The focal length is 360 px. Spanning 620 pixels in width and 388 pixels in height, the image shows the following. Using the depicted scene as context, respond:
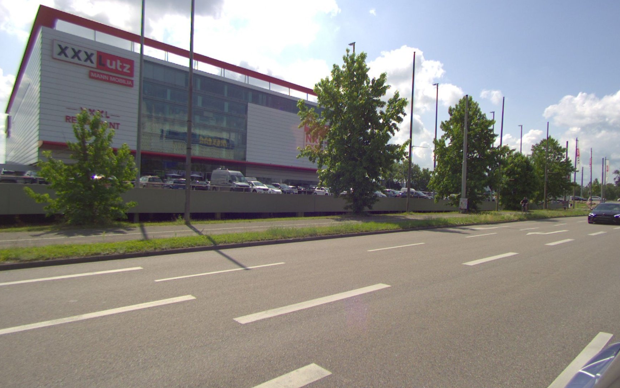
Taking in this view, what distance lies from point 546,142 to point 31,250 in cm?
6073

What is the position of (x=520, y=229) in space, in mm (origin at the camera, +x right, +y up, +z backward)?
(10204, -1667, -17473)

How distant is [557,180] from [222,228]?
2016 inches

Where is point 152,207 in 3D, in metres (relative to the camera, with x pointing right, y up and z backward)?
(-8.51, -0.71, -19.08)

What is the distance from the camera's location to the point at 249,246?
1052 centimetres

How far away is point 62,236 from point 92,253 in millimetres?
3168

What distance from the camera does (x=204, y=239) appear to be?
10.4 m

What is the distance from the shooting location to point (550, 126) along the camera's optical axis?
1872 inches

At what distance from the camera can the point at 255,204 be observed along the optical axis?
23660mm

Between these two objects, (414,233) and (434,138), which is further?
(434,138)

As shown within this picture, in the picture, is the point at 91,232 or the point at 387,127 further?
the point at 387,127

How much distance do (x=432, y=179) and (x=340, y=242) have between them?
83.9ft

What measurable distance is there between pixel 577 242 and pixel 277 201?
16.9m

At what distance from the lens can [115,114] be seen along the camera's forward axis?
6508 cm

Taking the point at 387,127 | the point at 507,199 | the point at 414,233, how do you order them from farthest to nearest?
the point at 507,199
the point at 387,127
the point at 414,233

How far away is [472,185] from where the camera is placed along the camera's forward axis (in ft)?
102

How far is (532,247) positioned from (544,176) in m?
47.0

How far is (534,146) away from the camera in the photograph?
5257cm

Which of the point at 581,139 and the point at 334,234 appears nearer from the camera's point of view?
the point at 334,234

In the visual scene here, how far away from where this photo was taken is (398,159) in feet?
72.2

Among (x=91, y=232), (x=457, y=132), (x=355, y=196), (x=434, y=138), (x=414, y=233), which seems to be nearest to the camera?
(x=91, y=232)

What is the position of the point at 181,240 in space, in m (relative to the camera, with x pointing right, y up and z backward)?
(-3.62, -1.26, -10.00)

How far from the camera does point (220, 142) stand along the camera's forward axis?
79.6m
